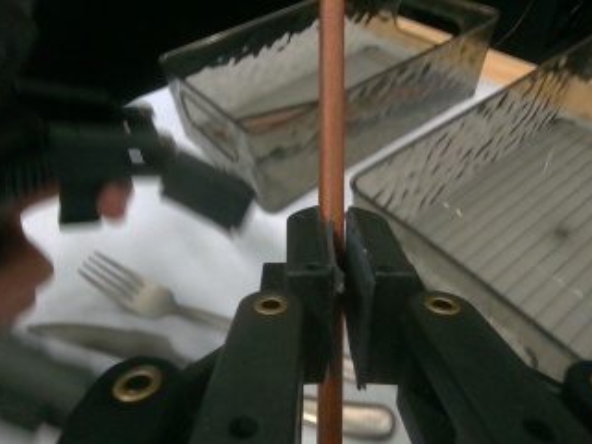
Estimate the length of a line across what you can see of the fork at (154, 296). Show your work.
Physical span ≈ 2.3 cm
Opposite edges: (144, 316), (161, 285)
Span in pixels = √((161 - 144)² + (316 - 285)²) = 35 px
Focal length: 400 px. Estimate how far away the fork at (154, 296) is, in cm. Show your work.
Distance from the camera = focal length · physical span / span in pixels = 400 · 2.3 / 35 = 26.3 cm
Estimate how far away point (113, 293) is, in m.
0.27
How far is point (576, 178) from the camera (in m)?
0.30
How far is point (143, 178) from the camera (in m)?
0.16
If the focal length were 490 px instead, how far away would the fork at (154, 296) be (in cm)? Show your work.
Distance from the camera = focal length · physical span / span in pixels = 490 · 2.3 / 35 = 32.2 cm
